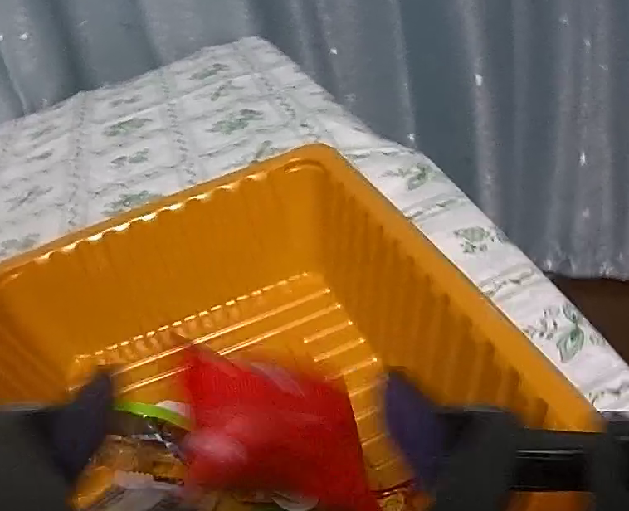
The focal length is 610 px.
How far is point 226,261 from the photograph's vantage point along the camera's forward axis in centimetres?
34.3

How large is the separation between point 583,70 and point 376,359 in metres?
0.997

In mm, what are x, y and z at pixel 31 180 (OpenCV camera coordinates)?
(-269, -71, 545)

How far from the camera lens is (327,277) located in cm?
34.6

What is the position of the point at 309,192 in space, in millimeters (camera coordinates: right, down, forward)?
(-2, -35, 339)

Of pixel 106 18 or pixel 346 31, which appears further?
pixel 346 31

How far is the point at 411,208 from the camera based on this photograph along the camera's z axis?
1.263ft

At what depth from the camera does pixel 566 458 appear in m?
0.082

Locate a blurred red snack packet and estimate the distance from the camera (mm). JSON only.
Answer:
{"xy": [276, 435], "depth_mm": 125}

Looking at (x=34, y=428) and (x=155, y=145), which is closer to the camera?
(x=34, y=428)

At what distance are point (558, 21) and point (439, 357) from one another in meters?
0.984

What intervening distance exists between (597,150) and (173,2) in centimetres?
86.6

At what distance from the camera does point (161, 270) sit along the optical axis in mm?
333

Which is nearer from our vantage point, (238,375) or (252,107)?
(238,375)

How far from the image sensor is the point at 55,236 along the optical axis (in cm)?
44.9

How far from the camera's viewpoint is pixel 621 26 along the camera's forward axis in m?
0.992

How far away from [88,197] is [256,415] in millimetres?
410

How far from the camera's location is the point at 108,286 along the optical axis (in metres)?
0.327
